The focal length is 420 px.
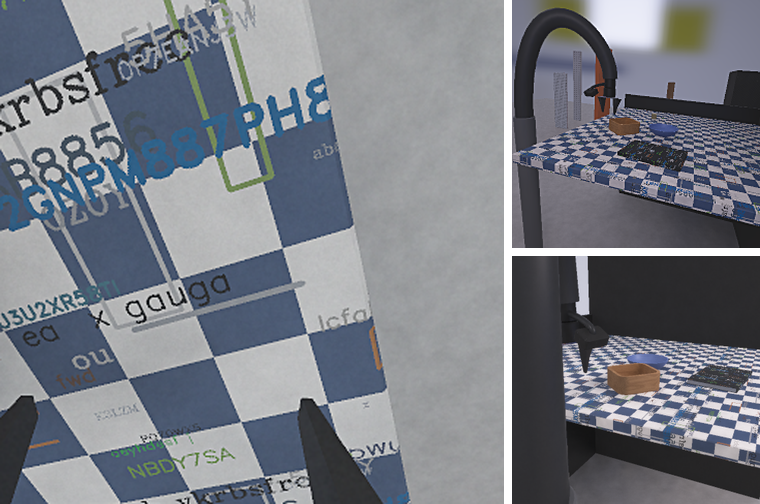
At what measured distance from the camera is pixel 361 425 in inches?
7.79

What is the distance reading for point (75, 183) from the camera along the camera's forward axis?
14.0 cm

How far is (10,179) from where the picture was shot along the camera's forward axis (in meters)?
0.137

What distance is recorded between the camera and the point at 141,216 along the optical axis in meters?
0.147

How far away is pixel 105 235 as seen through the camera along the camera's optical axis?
0.488 feet

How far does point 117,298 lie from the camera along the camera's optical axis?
160mm

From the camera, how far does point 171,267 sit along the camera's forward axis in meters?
0.156

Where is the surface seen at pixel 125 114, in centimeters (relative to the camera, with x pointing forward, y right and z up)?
(13.2, -4.1, 4.4)

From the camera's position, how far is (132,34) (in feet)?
0.405

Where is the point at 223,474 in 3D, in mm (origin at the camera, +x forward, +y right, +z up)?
(208, -15, -113)

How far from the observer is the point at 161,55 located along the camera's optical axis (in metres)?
0.126

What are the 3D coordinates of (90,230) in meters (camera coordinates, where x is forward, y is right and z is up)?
(0.148, -0.060, 0.008)
